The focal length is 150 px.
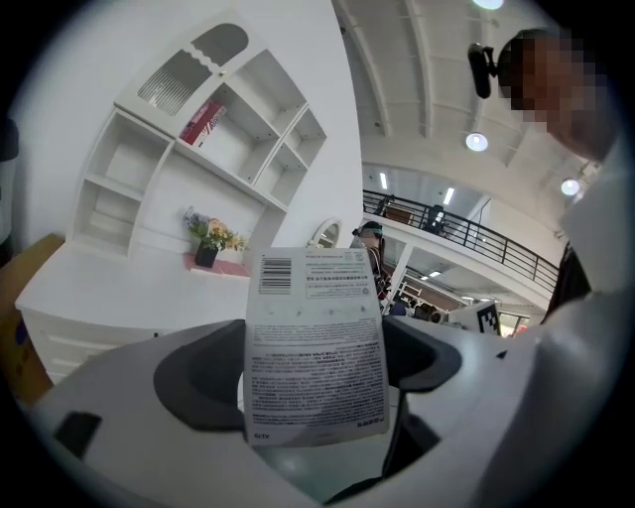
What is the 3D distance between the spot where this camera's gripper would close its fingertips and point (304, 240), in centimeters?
148.5

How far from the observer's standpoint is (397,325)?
0.080m

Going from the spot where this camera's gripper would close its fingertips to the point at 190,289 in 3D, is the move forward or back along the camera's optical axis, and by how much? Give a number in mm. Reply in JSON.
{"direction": "forward", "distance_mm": 393}

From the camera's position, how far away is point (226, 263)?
92.1 centimetres

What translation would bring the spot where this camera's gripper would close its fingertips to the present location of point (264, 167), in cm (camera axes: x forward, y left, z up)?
(57.9, 27.1, 48.2)

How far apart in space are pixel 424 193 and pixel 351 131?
15.079 feet

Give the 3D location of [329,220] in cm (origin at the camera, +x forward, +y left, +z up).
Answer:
(174.1, -16.7, 35.3)

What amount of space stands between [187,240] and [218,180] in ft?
1.304

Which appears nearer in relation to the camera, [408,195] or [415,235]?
[415,235]

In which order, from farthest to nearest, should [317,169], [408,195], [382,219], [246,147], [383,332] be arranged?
[408,195] > [382,219] > [317,169] > [246,147] > [383,332]

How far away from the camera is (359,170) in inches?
76.56

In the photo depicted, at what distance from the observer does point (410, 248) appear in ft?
11.685

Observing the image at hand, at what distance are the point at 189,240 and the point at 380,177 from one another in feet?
19.099

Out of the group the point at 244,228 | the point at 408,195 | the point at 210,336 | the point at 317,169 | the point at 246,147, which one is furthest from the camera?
the point at 408,195

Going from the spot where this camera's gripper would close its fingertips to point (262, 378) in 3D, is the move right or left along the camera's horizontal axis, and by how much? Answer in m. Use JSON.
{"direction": "left", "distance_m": 0.042}

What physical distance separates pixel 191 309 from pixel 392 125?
6728mm

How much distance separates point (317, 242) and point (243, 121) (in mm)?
1290

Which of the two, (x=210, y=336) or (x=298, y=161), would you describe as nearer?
(x=210, y=336)

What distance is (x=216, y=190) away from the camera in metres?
0.749

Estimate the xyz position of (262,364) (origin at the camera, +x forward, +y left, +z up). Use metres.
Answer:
(0.080, 0.035, -0.074)

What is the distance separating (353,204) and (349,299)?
2.289 meters

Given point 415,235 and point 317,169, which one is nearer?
point 317,169

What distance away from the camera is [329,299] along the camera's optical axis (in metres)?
0.100

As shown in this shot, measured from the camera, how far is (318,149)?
917 millimetres

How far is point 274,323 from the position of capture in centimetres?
9.2

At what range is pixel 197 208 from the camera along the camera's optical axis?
0.704 metres

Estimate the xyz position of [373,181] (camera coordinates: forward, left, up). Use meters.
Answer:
(5.143, -2.182, 2.626)
